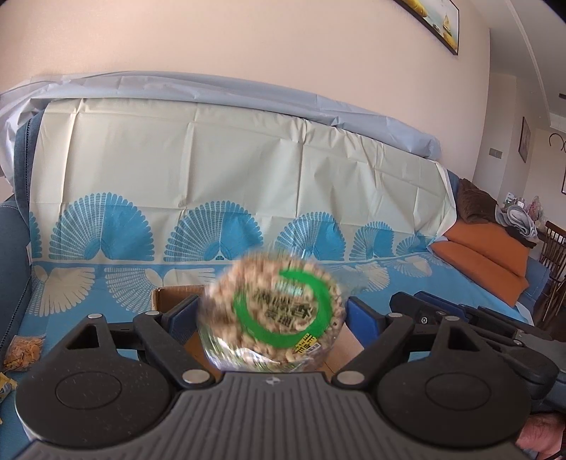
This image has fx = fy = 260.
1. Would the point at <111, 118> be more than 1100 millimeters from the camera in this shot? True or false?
False.
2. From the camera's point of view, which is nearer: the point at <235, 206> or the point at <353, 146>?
The point at <235, 206>.
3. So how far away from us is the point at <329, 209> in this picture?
Roughly 809 millimeters.
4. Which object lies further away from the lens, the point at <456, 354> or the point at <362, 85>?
The point at <362, 85>.
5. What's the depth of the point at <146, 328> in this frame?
Roughly 82 millimeters.
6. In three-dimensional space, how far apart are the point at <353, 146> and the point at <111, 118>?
Roughly 734 millimeters.
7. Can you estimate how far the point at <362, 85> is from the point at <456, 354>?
Roughly 1112 millimeters.
